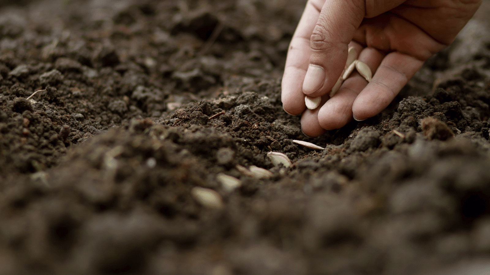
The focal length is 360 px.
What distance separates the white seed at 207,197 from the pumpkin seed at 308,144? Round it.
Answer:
3 inches
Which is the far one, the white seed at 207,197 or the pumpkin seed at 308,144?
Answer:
the pumpkin seed
